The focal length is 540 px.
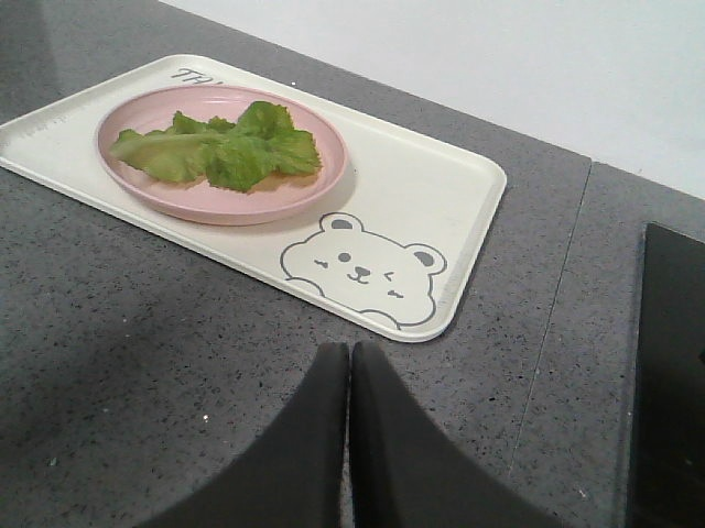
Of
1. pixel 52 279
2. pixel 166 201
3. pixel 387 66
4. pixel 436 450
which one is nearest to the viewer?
pixel 436 450

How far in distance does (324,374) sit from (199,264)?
11.29 inches

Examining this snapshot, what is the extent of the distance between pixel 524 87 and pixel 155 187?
0.409 m

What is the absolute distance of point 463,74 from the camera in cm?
62.5

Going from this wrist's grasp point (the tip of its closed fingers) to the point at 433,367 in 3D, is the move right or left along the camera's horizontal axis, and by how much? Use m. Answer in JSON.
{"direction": "right", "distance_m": 0.049}

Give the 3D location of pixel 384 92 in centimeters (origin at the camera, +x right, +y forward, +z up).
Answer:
(3.8, 65.0, 18.2)

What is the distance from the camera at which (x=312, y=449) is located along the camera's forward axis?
0.250 feet

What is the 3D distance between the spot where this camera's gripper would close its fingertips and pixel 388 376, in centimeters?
2.2

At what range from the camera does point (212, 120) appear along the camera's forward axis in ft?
1.604

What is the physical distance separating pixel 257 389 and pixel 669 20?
0.502 metres

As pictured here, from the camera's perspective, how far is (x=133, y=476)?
25.7 cm

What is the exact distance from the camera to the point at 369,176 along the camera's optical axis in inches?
19.39

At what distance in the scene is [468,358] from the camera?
0.350 meters

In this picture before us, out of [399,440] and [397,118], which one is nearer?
[399,440]

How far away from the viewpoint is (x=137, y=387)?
0.292 m

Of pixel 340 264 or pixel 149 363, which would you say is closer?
pixel 149 363

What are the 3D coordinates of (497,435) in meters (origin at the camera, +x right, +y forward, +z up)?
(0.081, 0.310, -0.107)

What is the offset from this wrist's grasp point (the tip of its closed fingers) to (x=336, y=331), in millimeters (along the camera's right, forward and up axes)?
(-11, 227, -25)

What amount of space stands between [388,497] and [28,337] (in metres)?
0.301

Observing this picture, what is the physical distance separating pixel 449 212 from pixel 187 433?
28.5 centimetres

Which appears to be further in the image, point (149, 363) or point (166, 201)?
point (166, 201)

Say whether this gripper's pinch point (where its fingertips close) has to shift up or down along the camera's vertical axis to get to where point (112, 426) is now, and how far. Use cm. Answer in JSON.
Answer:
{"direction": "down", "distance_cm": 6.0}

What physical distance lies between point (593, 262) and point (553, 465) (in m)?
0.210

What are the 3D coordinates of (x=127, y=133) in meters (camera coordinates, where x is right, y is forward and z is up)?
(-0.165, 0.403, 0.082)

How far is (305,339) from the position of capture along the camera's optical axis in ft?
1.108

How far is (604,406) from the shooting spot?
341 millimetres

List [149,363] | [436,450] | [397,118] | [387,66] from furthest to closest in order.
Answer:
[387,66] → [397,118] → [149,363] → [436,450]
